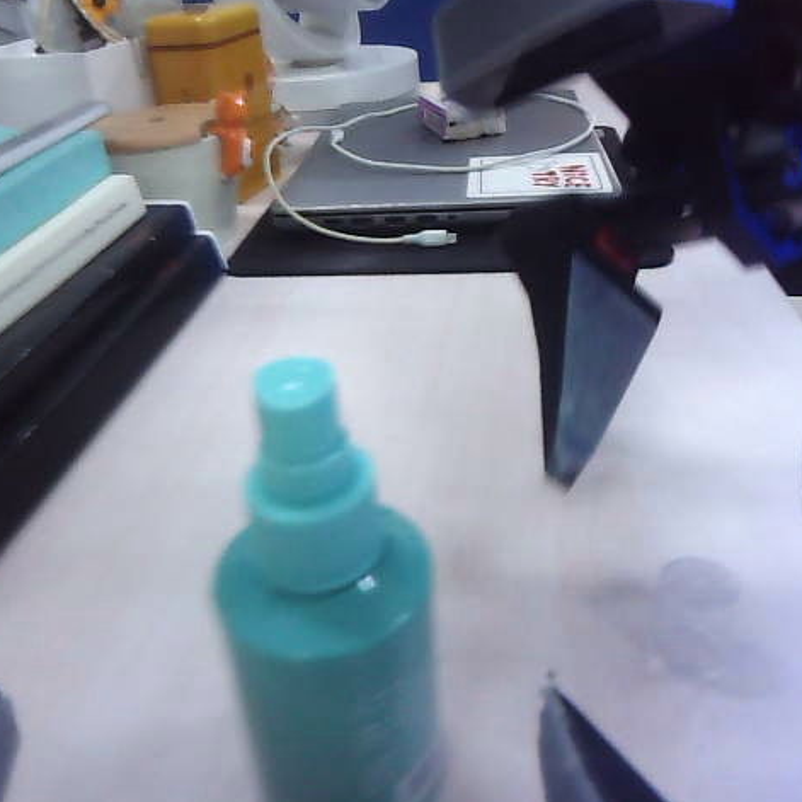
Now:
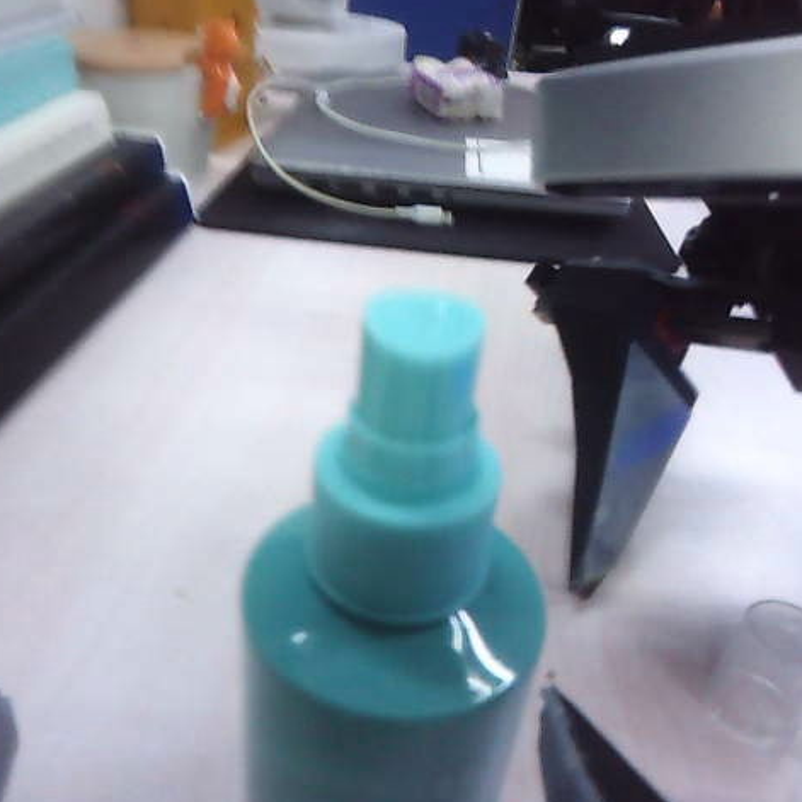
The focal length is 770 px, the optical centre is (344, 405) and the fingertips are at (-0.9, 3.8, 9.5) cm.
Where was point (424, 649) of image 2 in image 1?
[337, 607]
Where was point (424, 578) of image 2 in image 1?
[326, 557]
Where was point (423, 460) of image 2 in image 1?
[310, 475]
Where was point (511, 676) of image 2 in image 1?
[405, 616]
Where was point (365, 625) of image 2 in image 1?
[293, 597]
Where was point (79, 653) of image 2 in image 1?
[134, 652]
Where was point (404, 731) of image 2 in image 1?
[327, 667]
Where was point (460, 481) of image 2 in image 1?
[342, 483]
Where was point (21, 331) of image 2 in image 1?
[79, 391]
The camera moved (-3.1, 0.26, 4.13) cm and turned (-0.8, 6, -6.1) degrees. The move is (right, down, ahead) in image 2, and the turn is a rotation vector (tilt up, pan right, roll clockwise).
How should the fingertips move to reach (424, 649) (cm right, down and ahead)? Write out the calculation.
Same point in image 1: (337, 607)
Lens distortion: small
Without the rotation = (337, 607) rotated by (0.8, -6, 6.1) degrees = (235, 591)
Shift in x = 235 - 424 = -189 px
Pixels from centre = 235 - 344 = -109 px
Depth = (focal length * move right - pixels from centre * move ahead) / shift = (770 * (-3.1) - (-109) * 4.13) / (-189) = (-2387 - (-450.17)) / (-189) = -1936.83 / (-189) = 10.2 cm
Right of the camera = (x - centre x) * depth / focal length = (424 - 344) * 10.2 / 770 = 1.1 cm
Down from the camera = (y - centre y) * depth / focal length = (649 - 405) * 10.2 / 770 = 3.2 cm
From the fingertips = (right, down, depth) - fingertips = (1.1, 3.2, 10.2) - (-0.9, 3.8, 9.5) = (2.0, -0.6, 0.7) cm
Between the fingers? maybe
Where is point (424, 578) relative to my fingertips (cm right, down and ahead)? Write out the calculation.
Same point in image 1: (326, 557)
Lens distortion: small
Without the rotation = (326, 557) rotated by (0.8, -6, 6.1) degrees = (229, 540)
Shift in x = 229 - 424 = -195 px
Pixels from centre = 229 - 344 = -115 px
Depth = (focal length * move right - pixels from centre * move ahead) / shift = (770 * (-3.1) - (-115) * 4.13) / (-195) = (-2387 - (-474.95)) / (-195) = -1912.05 / (-195) = 9.8 cm
Right of the camera = (x - centre x) * depth / focal length = (424 - 344) * 9.8 / 770 = 1.0 cm
Down from the camera = (y - centre y) * depth / focal length = (578 - 405) * 9.8 / 770 = 2.2 cm
From the fingertips = (right, down, depth) - fingertips = (1.0, 2.2, 9.8) - (-0.9, 3.8, 9.5) = (1.9, -1.6, 0.3) cm
Between the fingers? maybe
